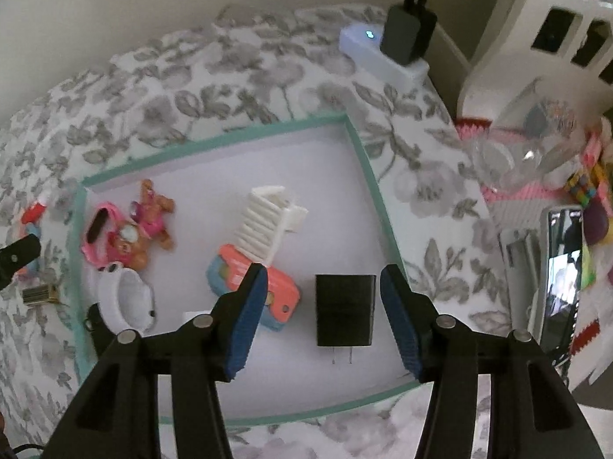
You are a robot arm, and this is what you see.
**Let me know the depth of the teal-rimmed tray. Round it.**
That's 8 inches.

**what is distance of the black charger to the camera
Round it.**
Maybe 7 inches.

